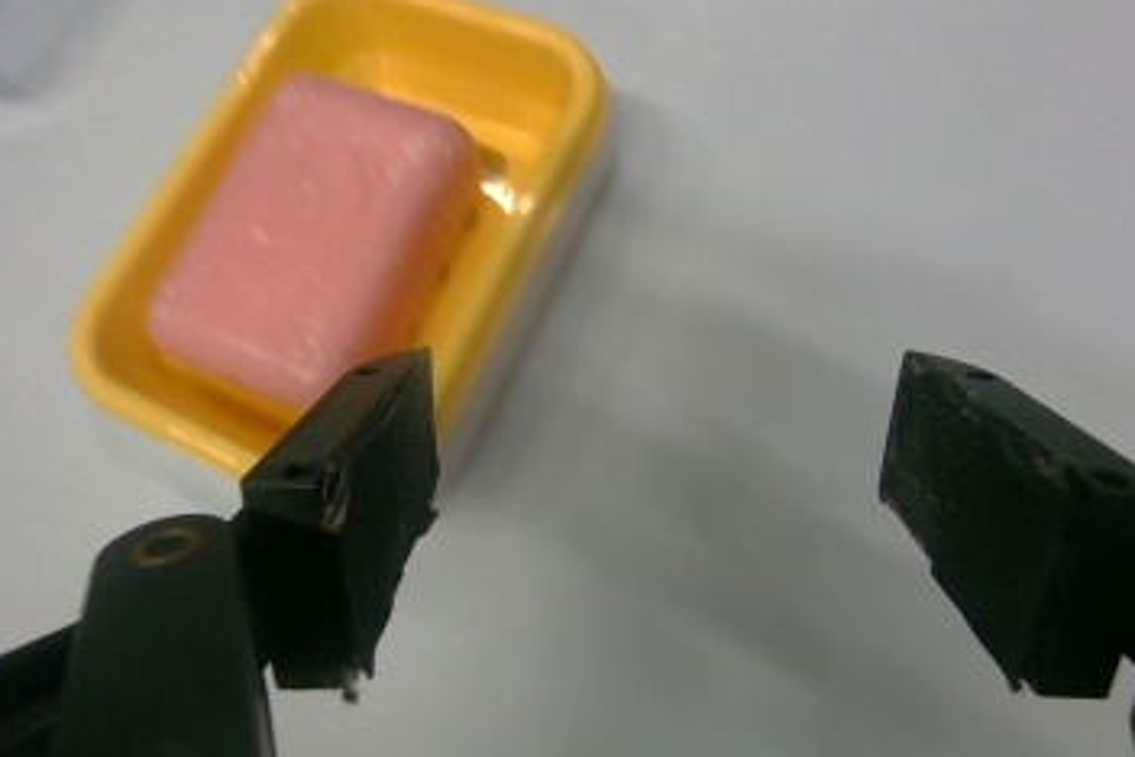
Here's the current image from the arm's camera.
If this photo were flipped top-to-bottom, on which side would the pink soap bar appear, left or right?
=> Left.
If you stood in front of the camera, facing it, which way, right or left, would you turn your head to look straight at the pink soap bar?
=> Right.
